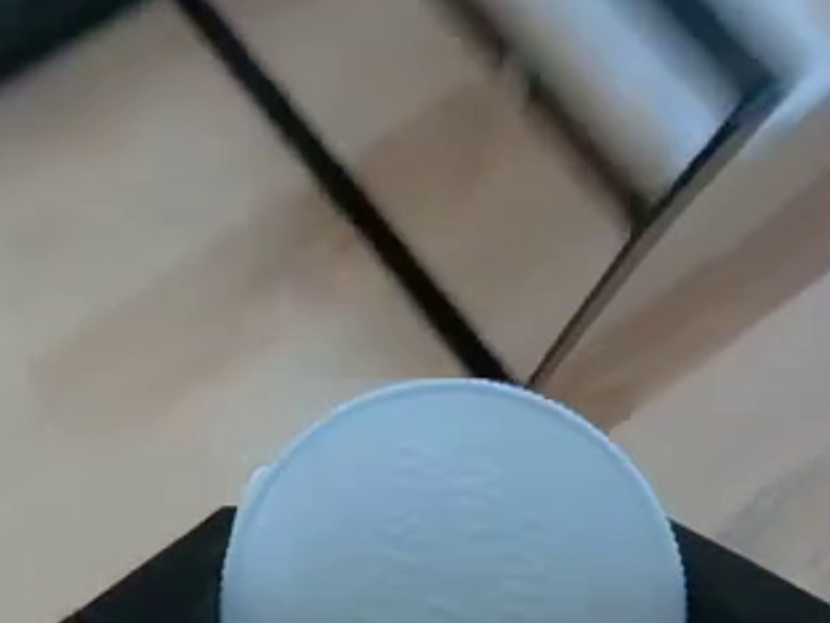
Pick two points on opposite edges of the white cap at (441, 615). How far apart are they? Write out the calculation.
True size ~ 4.5 cm
Endpoints: (222, 615), (685, 615)
Size in the image = 685 - 222 = 463 px
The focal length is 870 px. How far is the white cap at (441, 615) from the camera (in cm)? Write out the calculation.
Distance from the camera = focal length * true size / size in the image = 870 * 4.5 / 463 = 8.5 cm
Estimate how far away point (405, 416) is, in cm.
8.7
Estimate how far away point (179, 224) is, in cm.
30.1
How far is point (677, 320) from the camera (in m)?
0.292
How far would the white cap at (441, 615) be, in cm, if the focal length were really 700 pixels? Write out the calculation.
Distance from the camera = focal length * true size / size in the image = 700 * 4.5 / 463 = 6.8 cm
